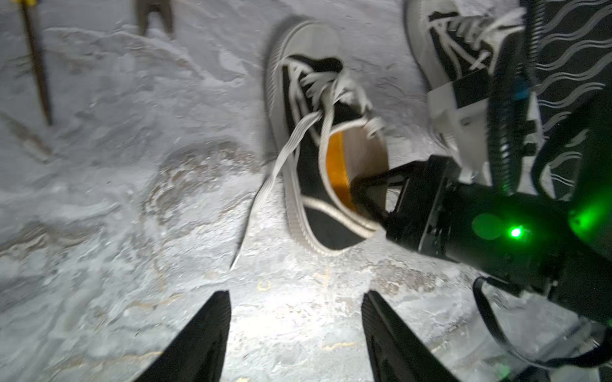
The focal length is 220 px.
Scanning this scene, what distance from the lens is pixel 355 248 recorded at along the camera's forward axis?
0.29 metres

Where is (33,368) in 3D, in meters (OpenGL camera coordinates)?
(-0.212, -0.130, -0.171)

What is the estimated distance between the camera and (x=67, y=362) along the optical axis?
179 mm

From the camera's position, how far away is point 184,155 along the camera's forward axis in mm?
219

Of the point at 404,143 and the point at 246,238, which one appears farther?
the point at 404,143

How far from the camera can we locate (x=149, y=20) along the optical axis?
21.0cm

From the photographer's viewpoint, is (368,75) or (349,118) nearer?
(349,118)

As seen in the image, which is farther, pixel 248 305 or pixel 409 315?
pixel 409 315

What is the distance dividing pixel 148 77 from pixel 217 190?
0.12 m

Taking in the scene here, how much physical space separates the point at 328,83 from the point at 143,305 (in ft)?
0.86

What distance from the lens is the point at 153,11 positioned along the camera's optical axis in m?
0.21

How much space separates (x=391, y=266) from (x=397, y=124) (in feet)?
0.63

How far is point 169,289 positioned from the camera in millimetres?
210

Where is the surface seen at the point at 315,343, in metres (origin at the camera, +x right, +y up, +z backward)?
(0.010, -0.163, -0.266)

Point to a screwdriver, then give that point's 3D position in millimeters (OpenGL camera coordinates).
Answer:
(35, 60), at (-232, 105, -175)

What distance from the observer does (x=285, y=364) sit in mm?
251

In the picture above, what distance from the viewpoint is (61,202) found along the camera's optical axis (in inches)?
7.10

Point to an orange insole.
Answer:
(336, 163)

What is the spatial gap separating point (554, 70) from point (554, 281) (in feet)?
1.98
